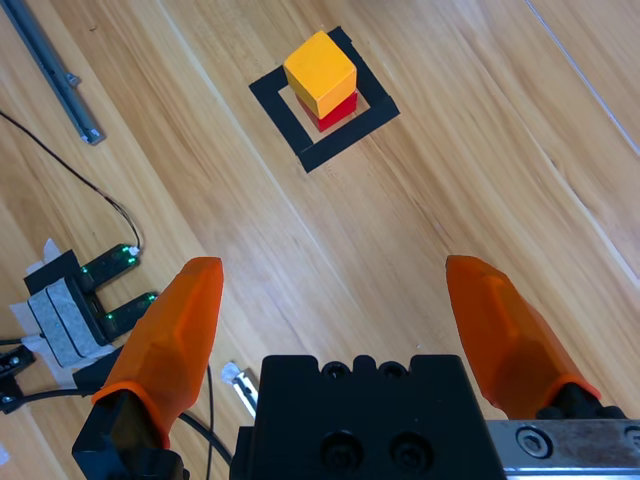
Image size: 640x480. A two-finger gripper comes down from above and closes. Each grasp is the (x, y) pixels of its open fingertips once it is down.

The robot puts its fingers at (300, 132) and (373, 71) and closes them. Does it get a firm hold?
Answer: Yes

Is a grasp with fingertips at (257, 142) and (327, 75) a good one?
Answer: No

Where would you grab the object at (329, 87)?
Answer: [[296, 42], [349, 123]]

